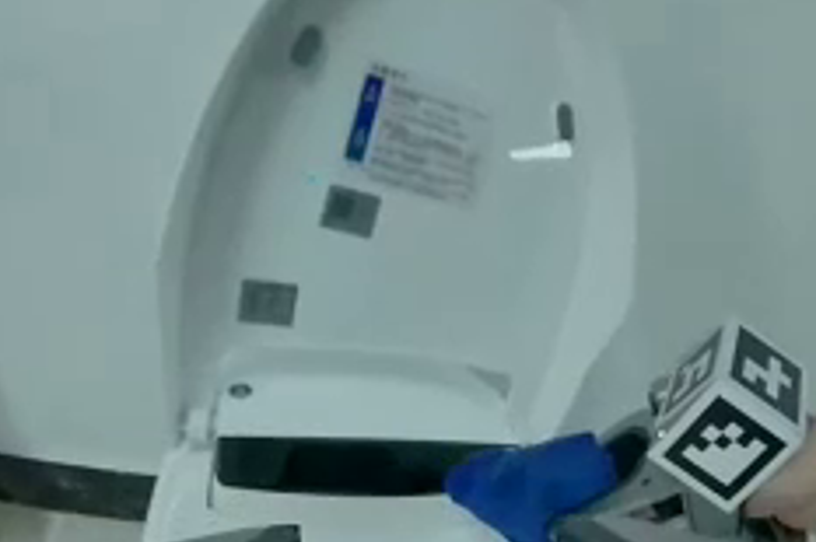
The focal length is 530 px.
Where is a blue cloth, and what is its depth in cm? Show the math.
Position in the image: (516, 491)
Edge pixels: (490, 524), (575, 435)
Size in the image = sqrt((575 - 490)^2 + (524 - 435)^2) = 123 px
Actual size ≈ 9.2 cm
Depth = focal length * actual size / size in the image = 530 * 9.2 / 123 = 39.6 cm
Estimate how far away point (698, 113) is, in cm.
69.6
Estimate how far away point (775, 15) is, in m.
0.67
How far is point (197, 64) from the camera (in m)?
0.54
